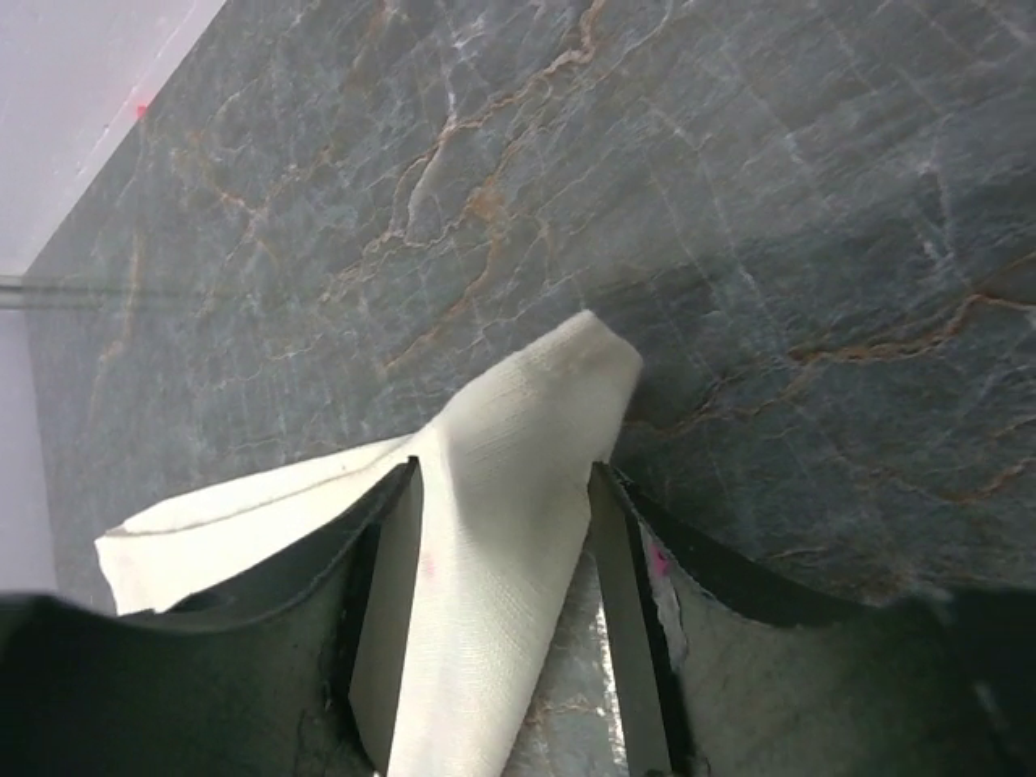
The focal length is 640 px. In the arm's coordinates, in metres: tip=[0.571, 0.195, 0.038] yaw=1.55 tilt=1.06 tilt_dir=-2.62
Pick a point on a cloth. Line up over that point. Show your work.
Cloth: pixel (509, 452)
Going straight down, the gripper lands at: (530, 474)
Error right in the image ≈ -0.006 m
Error up in the image ≈ 0.005 m
Image right, in the arm's axes = (cos(yaw), sin(yaw)) = (cos(1.55), sin(1.55)) = (0.021, 1.000)
Image up, in the arm's axes = (-sin(yaw), cos(yaw)) = (-1.000, 0.021)
Move = error right × image right + error up × image up = -0.006 × (0.021, 1.000) + 0.005 × (-1.000, 0.021) = (-0.005, -0.006) m
New position = tip + move = (0.571, 0.195) + (-0.005, -0.006) = (0.566, 0.189) m
Length of the move = √((-0.005)² + (-0.006)²) = 0.008 m
Lined up already (within 0.02 m)? 0.008 < 0.02, so yes
